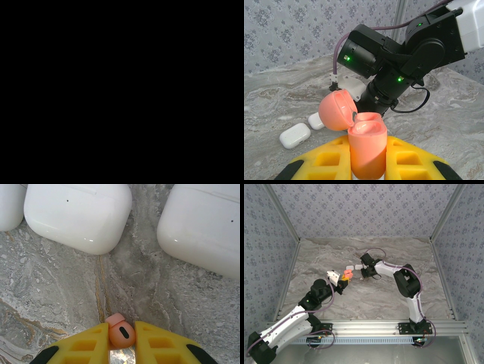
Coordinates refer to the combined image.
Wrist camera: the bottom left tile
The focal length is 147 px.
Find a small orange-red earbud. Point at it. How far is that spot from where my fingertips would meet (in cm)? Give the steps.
Where the fingertips would meet: pixel (122, 329), depth ≈ 9.4 cm
Small orange-red earbud: pixel (122, 334), depth ≈ 8.2 cm
Ahead = object depth - fingertip depth = 8.2 - 9.4 = -1.2 cm
Right of the fingertips ≈ 0.0 cm
Down from the fingertips ≈ -0.2 cm
Total distance = √(ahead² + right² + down²) = √((-1.2)² + 0.0² + (-0.2)²) = 1.2 cm
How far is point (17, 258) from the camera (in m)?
0.105
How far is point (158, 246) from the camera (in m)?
0.090
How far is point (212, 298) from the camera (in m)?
0.088
